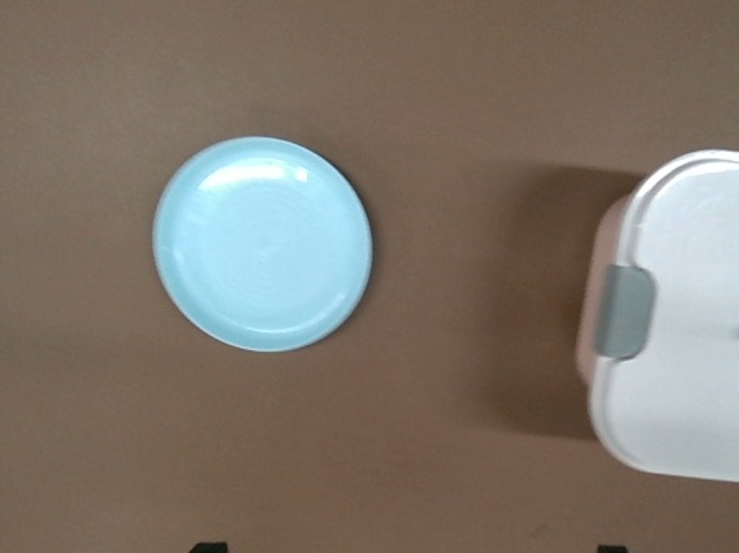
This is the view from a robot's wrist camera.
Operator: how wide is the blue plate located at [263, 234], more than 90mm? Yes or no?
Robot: yes
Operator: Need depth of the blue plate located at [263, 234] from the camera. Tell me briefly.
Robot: The range from the camera to the blue plate located at [263, 234] is 21.8in.
